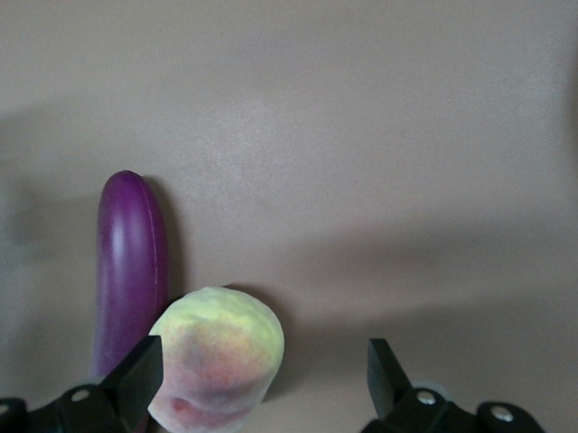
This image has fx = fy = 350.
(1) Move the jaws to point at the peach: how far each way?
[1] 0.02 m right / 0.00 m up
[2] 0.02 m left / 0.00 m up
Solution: 2
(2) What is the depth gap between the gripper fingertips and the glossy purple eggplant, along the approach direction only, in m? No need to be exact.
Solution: 0.04 m
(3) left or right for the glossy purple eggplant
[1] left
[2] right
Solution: 1
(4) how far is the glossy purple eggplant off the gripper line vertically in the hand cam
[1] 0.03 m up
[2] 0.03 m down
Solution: 1
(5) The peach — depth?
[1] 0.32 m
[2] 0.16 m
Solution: 2
